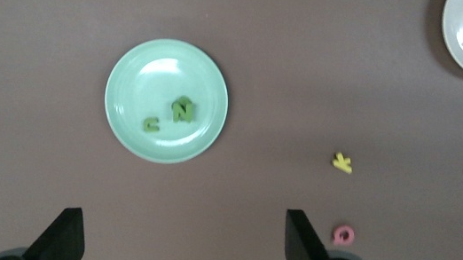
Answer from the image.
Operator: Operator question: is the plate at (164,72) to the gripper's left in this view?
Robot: yes
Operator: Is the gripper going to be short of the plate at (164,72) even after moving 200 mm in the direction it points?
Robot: yes
